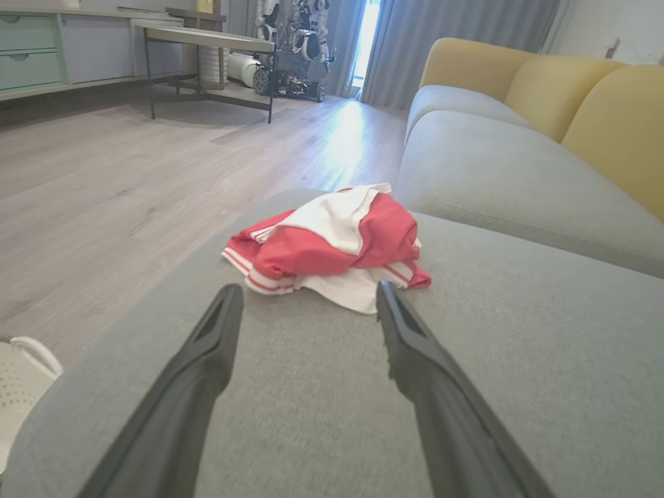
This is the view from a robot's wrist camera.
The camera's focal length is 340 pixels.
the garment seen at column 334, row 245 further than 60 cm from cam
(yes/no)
no
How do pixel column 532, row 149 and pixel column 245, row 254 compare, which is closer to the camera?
Looking at pixel column 532, row 149 and pixel column 245, row 254, what sits nearer the lens is pixel column 245, row 254.
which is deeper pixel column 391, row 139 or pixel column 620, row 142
Of pixel column 391, row 139 and pixel column 620, row 142, the one sitting further away is pixel column 391, row 139.
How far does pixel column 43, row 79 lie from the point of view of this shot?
Relative to the camera, pixel column 43, row 79 sits at a depth of 153.4 cm.
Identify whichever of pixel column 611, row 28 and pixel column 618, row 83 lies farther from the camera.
Given pixel column 611, row 28 and pixel column 618, row 83, the farther one from the lens is pixel column 611, row 28.
